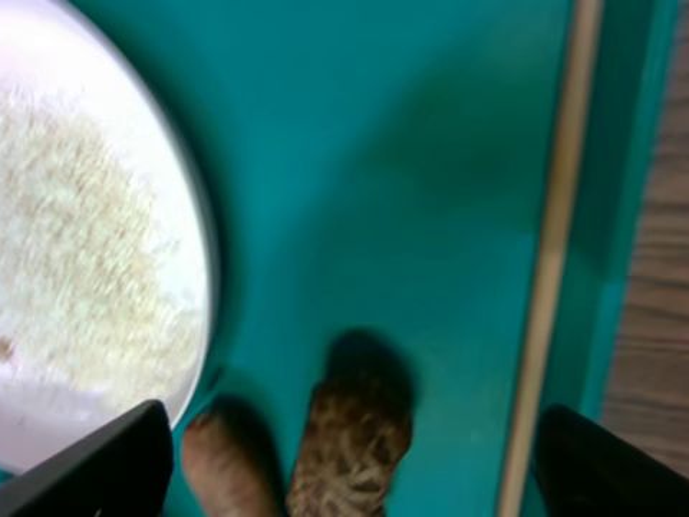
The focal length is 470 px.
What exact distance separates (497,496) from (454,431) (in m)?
0.028

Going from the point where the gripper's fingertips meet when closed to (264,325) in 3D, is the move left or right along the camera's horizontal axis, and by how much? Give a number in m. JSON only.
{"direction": "left", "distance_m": 0.030}

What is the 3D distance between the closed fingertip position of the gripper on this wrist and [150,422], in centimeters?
3.9

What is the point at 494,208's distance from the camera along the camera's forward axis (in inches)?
5.39

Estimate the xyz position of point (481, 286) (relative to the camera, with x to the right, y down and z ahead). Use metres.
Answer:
(0.042, 0.009, 0.144)

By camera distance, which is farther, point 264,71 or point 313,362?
point 313,362

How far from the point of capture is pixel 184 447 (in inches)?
6.40

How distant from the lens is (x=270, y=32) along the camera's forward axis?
5.56 inches

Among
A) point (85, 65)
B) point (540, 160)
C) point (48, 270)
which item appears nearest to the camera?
point (540, 160)

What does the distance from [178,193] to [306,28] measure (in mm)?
66

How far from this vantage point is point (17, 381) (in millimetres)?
203

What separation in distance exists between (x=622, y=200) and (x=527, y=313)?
4.2 cm

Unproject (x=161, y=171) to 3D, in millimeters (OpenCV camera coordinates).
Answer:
(-60, -28, 152)

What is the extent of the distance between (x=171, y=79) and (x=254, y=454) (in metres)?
0.132

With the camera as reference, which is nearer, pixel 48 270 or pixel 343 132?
pixel 343 132

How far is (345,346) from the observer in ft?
0.530

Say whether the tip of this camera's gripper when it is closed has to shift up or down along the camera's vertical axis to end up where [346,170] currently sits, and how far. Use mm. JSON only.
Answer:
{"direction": "up", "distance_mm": 62}

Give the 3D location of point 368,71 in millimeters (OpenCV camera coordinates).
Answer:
(7, -55, 137)

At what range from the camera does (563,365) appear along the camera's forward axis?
0.140 metres

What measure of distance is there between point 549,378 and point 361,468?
6.5cm

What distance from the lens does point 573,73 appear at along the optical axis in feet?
0.402

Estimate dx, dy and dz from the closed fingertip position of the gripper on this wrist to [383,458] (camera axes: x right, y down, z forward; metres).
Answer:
(0.011, 0.027, 0.048)

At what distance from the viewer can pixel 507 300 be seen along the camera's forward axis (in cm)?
14.3

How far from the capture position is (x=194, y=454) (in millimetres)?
159

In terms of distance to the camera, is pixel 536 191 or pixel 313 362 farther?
pixel 313 362

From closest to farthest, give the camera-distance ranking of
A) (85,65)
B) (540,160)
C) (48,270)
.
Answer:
(540,160), (85,65), (48,270)

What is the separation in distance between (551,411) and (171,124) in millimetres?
140
